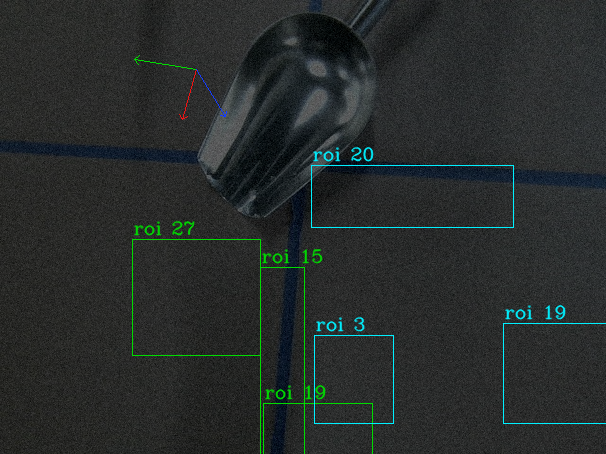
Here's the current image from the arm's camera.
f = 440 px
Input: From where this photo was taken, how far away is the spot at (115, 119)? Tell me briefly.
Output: 35.2cm.
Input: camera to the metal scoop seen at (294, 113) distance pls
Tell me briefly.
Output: Its depth is about 31.2cm.
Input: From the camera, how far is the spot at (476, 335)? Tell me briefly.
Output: The camera is 31.5cm from the spot at (476, 335).
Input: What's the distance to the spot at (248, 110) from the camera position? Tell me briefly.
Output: Maybe 31.4cm.
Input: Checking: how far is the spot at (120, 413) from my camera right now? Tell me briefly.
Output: Looks like 34.1cm.
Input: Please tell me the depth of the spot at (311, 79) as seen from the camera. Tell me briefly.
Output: 30.9cm or so.
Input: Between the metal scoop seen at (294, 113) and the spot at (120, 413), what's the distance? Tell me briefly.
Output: Around 26.6cm, point to point.
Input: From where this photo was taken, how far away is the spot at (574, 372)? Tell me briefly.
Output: It's about 30.6cm away.
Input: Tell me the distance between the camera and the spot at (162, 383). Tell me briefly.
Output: That's 33.8cm.
